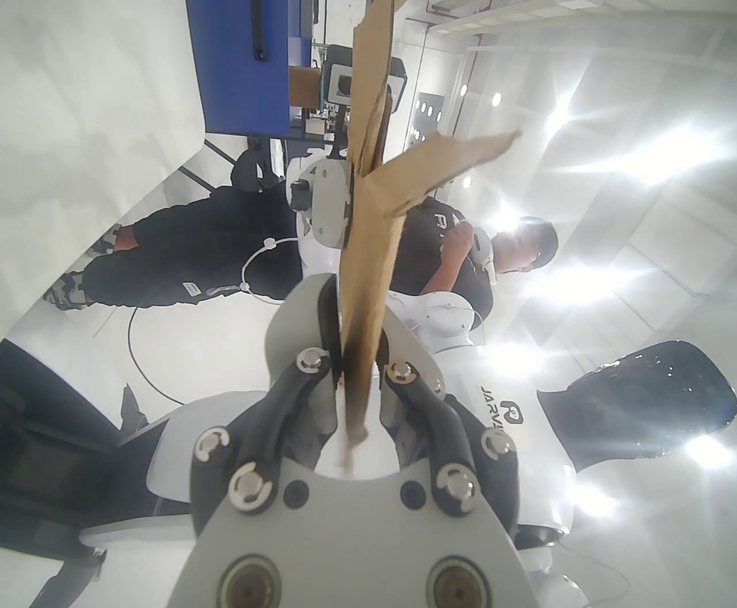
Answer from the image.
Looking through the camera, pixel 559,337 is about 4.6m away.
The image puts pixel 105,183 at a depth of 0.3m.
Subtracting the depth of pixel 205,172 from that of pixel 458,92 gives 4.5m.
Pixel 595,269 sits 4.0m from the camera.
